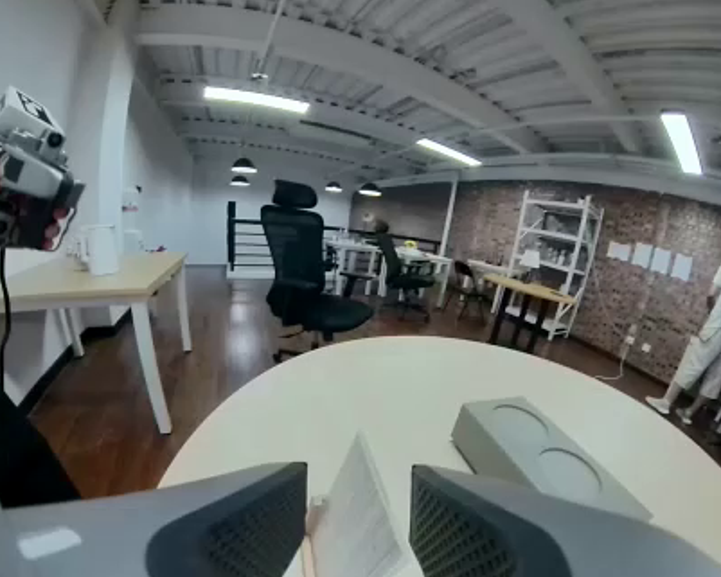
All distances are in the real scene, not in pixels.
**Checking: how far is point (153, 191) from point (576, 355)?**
Around 6.15 meters.

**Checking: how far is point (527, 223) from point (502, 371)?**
Around 4.27 meters.

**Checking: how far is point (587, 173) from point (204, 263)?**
Around 7.06 meters.

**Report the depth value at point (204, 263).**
That's 5.52 meters.

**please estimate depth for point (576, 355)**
Close to 2.79 meters.

